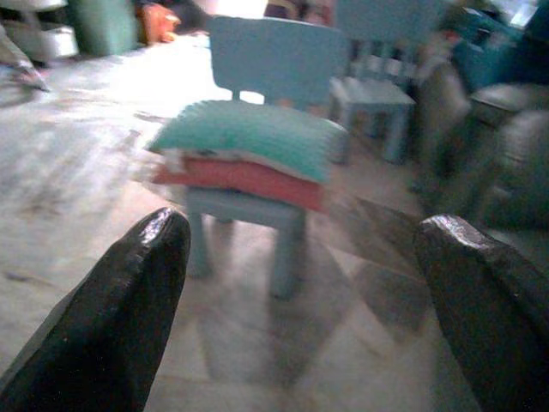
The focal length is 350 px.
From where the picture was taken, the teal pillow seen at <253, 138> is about 81.3 centimeters away.
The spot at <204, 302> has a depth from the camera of 98.6 centimeters.
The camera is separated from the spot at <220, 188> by 89.4 centimeters.
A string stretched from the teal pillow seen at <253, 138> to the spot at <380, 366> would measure 64.2 centimeters.
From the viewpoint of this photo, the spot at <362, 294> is 103.9 centimeters away.
